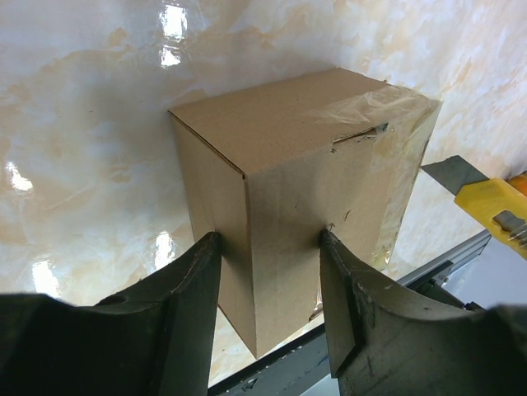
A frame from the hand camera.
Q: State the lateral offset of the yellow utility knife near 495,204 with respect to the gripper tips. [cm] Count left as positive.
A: -10.0
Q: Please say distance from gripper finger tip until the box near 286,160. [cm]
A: 5.7
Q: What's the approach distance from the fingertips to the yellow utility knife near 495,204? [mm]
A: 8
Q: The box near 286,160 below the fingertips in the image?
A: no
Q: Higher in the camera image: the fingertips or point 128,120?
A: point 128,120
